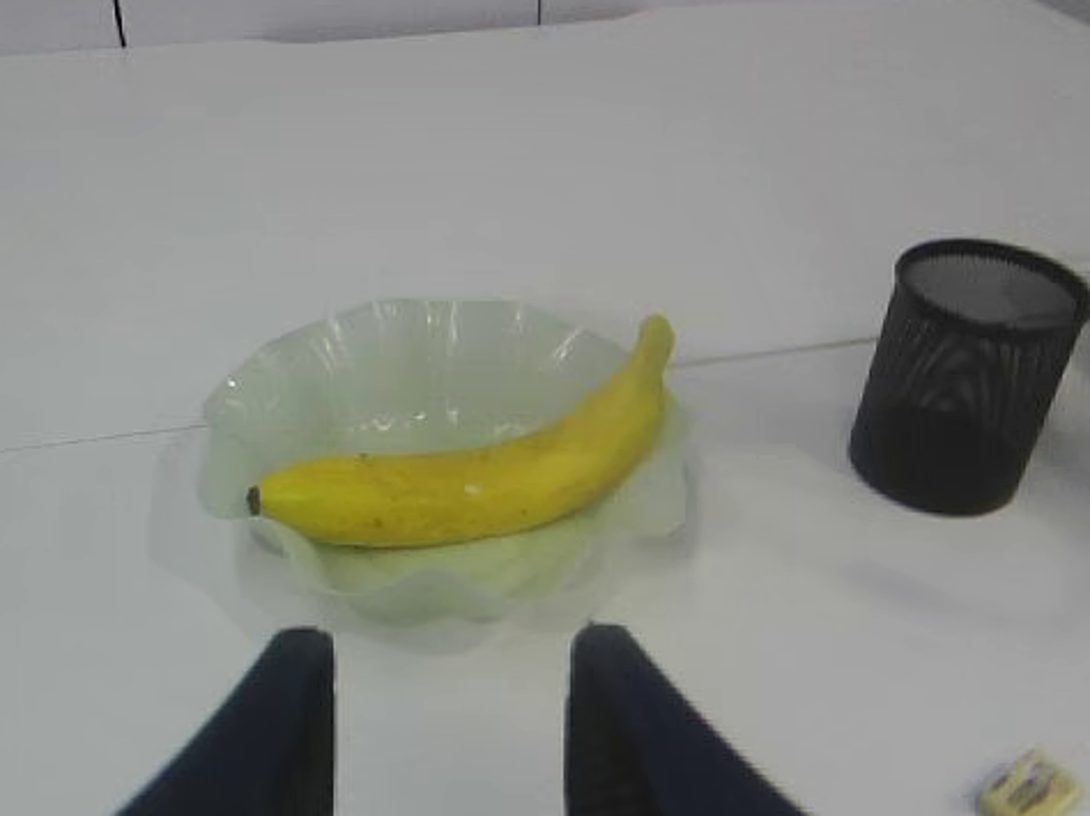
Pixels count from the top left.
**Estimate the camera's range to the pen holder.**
0.496m

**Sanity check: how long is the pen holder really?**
0.130m

